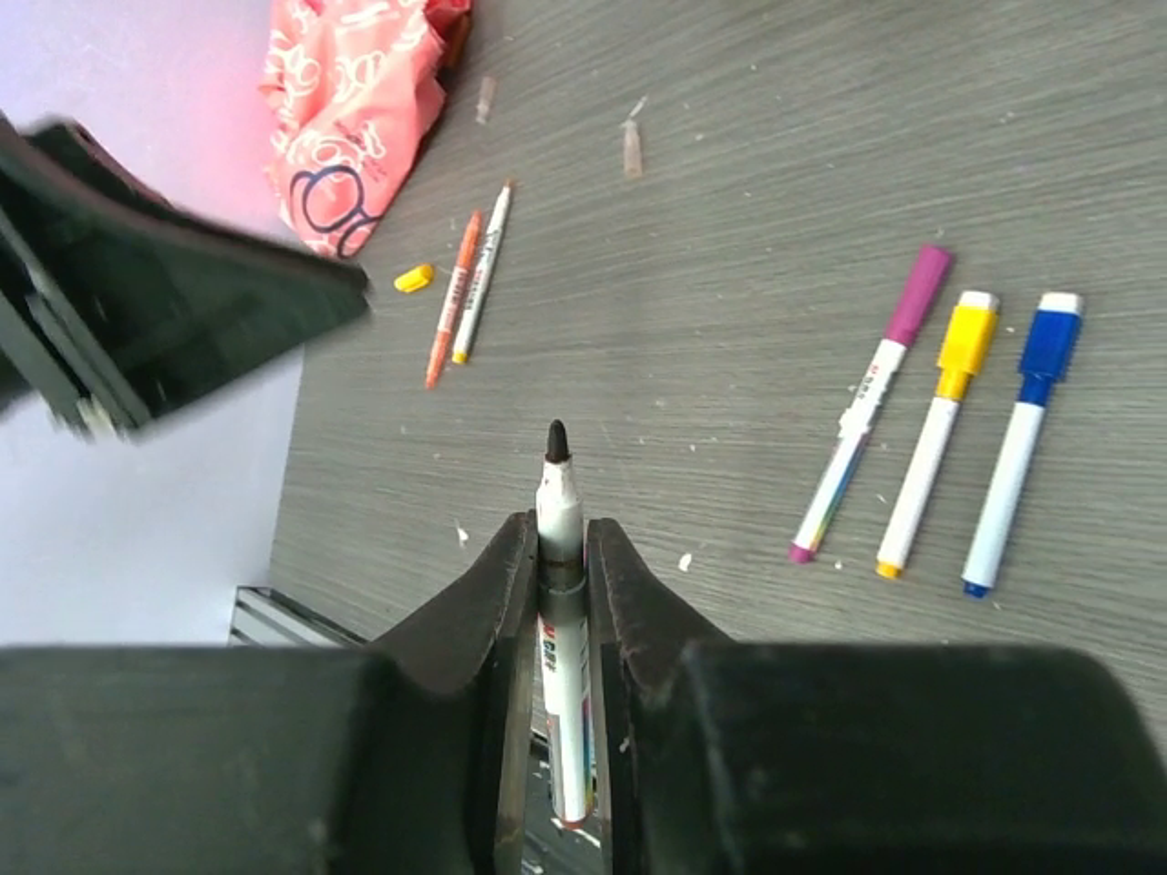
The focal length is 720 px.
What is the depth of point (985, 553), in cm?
25.3
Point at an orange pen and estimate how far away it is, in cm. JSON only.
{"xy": [456, 292], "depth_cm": 53.5}
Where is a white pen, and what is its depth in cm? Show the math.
Pixel: (1043, 365)
Edge pixels: (967, 593), (1067, 294)
Size in the image = √((1067 - 967)² + (593 - 294)²) = 315 px
Actual size ≈ 11.0 cm
Distance = focal length × actual size / size in the image = 720 × 11.0 / 315 = 25.1 cm
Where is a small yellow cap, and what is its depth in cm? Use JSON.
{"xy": [411, 281], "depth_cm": 57.8}
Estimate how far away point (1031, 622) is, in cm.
24.7
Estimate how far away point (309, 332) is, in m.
0.246
